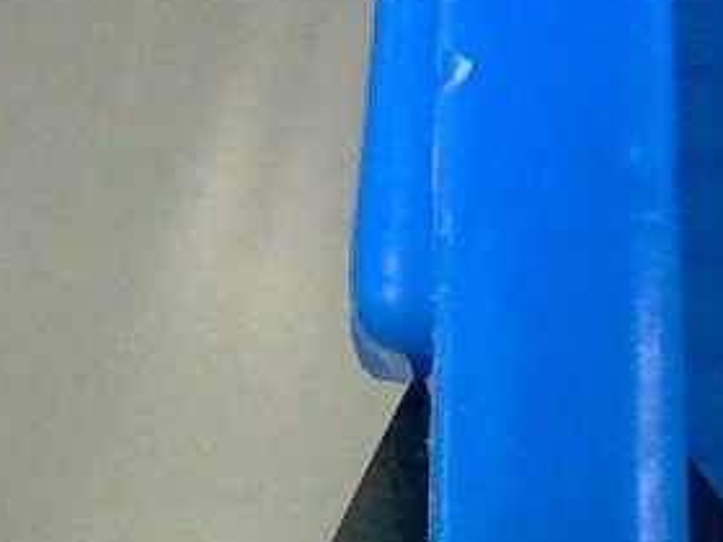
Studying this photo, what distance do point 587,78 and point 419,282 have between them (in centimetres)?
1.7

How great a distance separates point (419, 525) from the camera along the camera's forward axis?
0.08 metres

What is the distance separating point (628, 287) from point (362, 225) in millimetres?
20

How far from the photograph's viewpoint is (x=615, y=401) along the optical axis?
0.206 feet

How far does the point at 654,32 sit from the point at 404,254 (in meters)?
0.02

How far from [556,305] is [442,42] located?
1.9 cm

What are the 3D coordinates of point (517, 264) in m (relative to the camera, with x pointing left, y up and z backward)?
(-0.010, 0.000, -0.065)

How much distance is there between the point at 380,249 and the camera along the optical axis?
0.07 meters

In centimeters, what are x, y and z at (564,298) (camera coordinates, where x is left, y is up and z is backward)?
(-1.3, -0.2, -6.4)

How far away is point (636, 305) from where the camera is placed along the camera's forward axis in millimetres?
63

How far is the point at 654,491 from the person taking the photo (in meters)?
0.06

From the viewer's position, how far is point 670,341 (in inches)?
2.50

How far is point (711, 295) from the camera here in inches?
8.50

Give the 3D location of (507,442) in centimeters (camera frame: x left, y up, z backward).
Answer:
(-0.9, -1.0, -6.3)

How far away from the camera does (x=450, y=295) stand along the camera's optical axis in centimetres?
6.5

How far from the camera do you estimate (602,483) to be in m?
0.06
